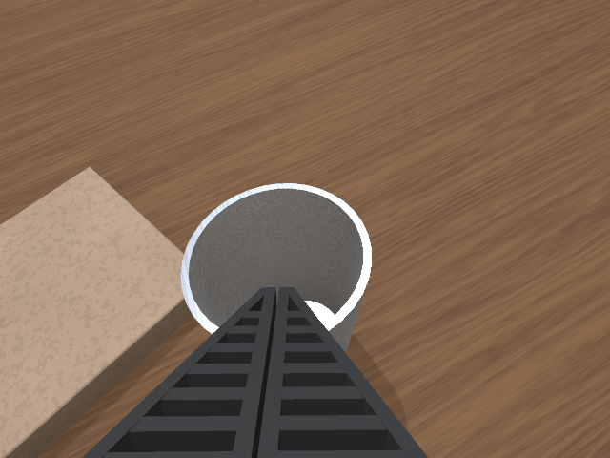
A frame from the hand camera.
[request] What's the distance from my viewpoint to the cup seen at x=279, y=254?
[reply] 19.8 cm
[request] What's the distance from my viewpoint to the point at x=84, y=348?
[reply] 21.1 cm
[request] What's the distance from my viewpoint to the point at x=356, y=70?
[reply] 37.1 cm
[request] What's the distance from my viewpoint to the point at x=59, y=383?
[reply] 20.1 cm
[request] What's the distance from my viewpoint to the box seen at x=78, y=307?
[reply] 22.6 cm
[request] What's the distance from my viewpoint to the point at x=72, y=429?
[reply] 20.7 cm
